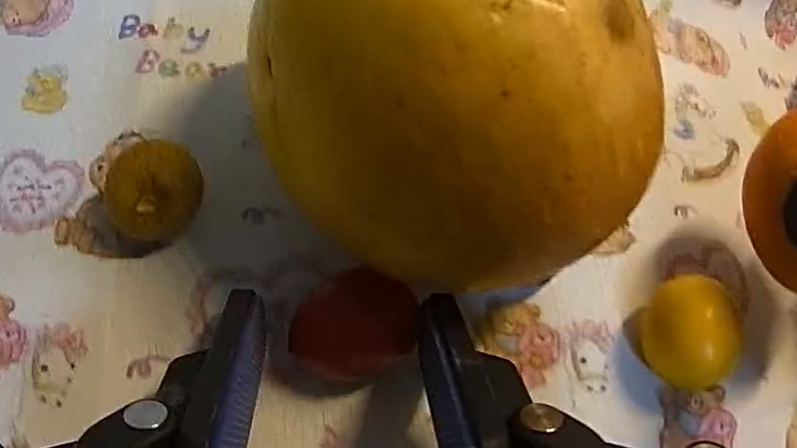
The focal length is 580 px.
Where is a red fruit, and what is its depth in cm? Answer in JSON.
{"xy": [356, 321], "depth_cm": 11.3}
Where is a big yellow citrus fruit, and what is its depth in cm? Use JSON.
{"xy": [455, 72], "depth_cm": 8.0}
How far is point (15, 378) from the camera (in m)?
0.112
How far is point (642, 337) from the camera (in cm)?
12.6
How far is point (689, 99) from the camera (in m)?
0.189
